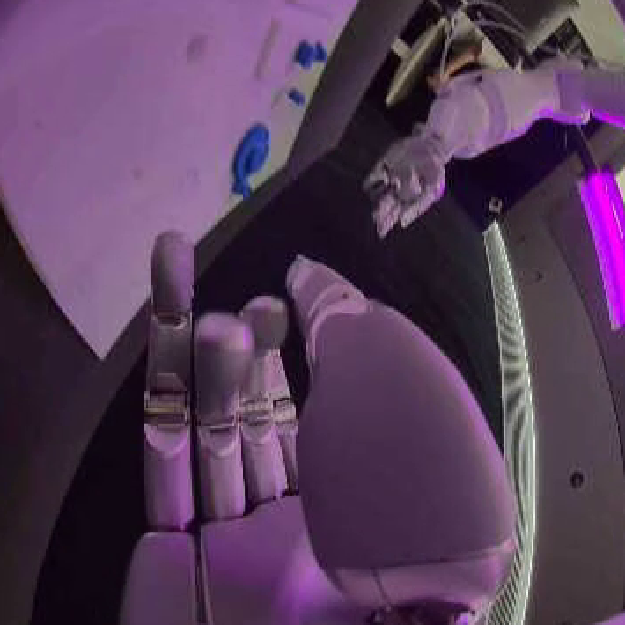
Query: I'd like the distance from the camera to the spot at 152,136. Use centimeters. Leave out the unit.
Result: 12.4
Query: how far is the spot at 150,205 from the spot at 287,159 in real life
Use centimeters. Leave out the unit.
Result: 32.8
Query: The spot at 198,131 or the spot at 217,208: which one is nearer the camera?
Result: spot at 198,131
Query: closer to camera: the spot at 150,205 or the spot at 287,159?
Result: spot at 150,205
Query: How much distance lies between the spot at 198,131 and the spot at 189,136, point to point in centimeters? Leave out the unit.
Result: 0.9
Query: How far away from the viewer does the spot at 189,136 sit in centimeters? Leave out the unit.
Result: 16.0
Query: What's the distance to the spot at 175,182 from the camera position in centimeters? Leave out the unit.
Result: 17.7
